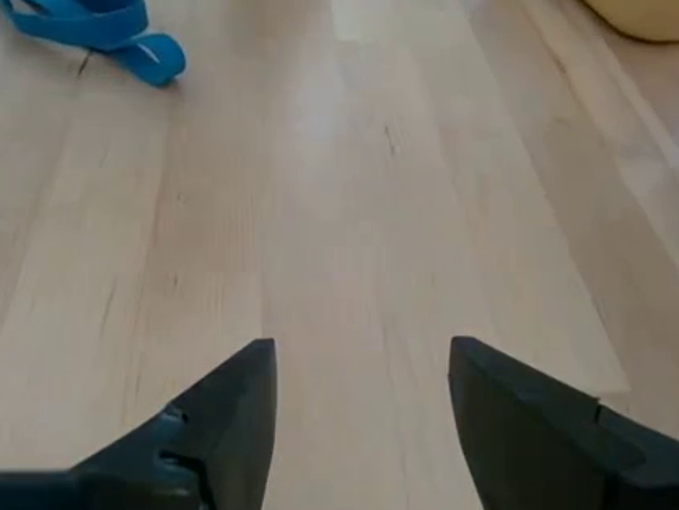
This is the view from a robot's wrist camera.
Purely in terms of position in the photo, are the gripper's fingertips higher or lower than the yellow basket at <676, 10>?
In the photo, the gripper's fingertips appear lower than the yellow basket at <676, 10>.

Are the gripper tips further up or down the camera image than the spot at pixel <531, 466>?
The gripper tips are further up in the camera image.

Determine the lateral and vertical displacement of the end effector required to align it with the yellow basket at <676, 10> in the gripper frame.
8.9 inches to the right and 3.9 inches up should do it.

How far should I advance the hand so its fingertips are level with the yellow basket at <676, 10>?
Looks like 11.2 inches.

